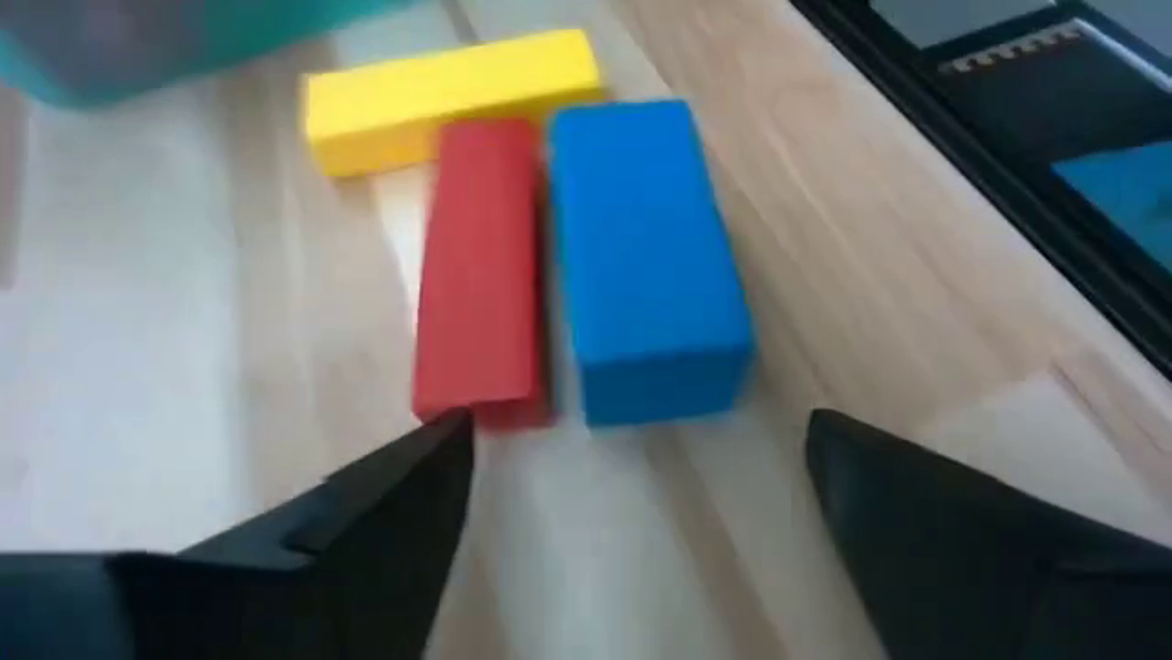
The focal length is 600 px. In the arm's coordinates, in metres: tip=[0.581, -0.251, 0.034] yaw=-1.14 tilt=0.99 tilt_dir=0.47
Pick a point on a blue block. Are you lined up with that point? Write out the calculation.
Blue block: pixel (643, 257)
Going straight down, the gripper lands at: (646, 439)
Gap right in the picture ≈ 0.002 m
Gap up in the picture ≈ 0.022 m
Picture right, in the arm's axes = (cos(yaw), sin(yaw)) = (cos(-1.14), sin(-1.14)) = (0.418, -0.909)
Picture up, in the arm's axes = (-sin(yaw), cos(yaw)) = (0.909, 0.418)
Move = gap right × picture right + gap up × picture up = 0.002 × (0.418, -0.909) + 0.022 × (0.909, 0.418) = (0.021, 0.007) m
Goal = tip + move = (0.581, -0.251) + (0.021, 0.007) = (0.602, -0.244) m
Length of the move = √(0.021² + 0.007²) = 0.022 m
Lined up (within 0.02 m)? 0.022 ≥ 0.02, so no
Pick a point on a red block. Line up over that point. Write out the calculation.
Red block: pixel (478, 264)
Going straight down, the gripper lands at: (646, 439)
Gap right in the picture ≈ -0.032 m
Gap up in the picture ≈ 0.035 m
Picture right, in the arm's axes = (cos(yaw), sin(yaw)) = (cos(-1.14), sin(-1.14)) = (0.418, -0.909)
Picture up, in the arm's axes = (-sin(yaw), cos(yaw)) = (0.909, 0.418)
Move = gap right × picture right + gap up × picture up = -0.032 × (0.418, -0.909) + 0.035 × (0.909, 0.418) = (0.018, 0.044) m
Goal = tip + move = (0.581, -0.251) + (0.018, 0.044) = (0.599, -0.207) m
Length of the move = √(0.018² + 0.044²) = 0.048 m
Lined up before the move (within 0.02 m)? 0.048 ≥ 0.02, so no
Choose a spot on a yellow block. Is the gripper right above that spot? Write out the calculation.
Yellow block: pixel (453, 98)
Going straight down, the gripper lands at: (646, 439)
Gap right in the picture ≈ -0.043 m
Gap up in the picture ≈ 0.086 m
Picture right, in the arm's axes = (cos(yaw), sin(yaw)) = (cos(-1.14), sin(-1.14)) = (0.418, -0.909)
Picture up, in the arm's axes = (-sin(yaw), cos(yaw)) = (0.909, 0.418)
Move = gap right × picture right + gap up × picture up = -0.043 × (0.418, -0.909) + 0.086 × (0.909, 0.418) = (0.060, 0.075) m
Goal = tip + move = (0.581, -0.251) + (0.060, 0.075) = (0.641, -0.176) m
Length of the move = √(0.060² + 0.075²) = 0.096 m
Lined up (within 0.02 m)? 0.096 ≥ 0.02, so no
